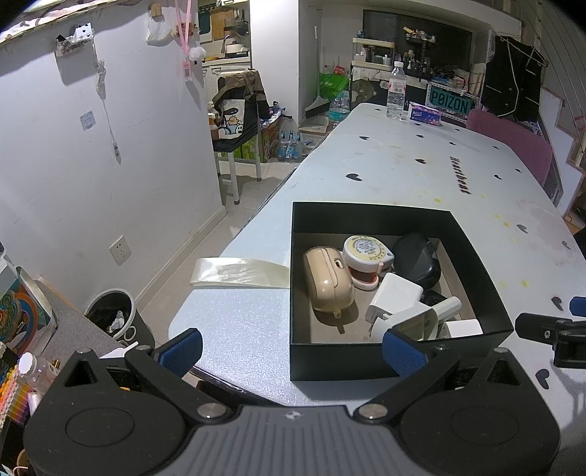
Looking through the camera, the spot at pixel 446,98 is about 146 centimeters away.
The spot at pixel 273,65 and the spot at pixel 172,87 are 127 centimeters apart.
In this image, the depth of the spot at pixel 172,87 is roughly 89 centimeters.
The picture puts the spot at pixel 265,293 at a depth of 29 centimeters.
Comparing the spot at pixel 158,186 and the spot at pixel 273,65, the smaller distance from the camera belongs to the spot at pixel 158,186.
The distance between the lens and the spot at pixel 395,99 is 77 centimeters.
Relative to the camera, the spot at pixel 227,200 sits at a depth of 172 centimeters.
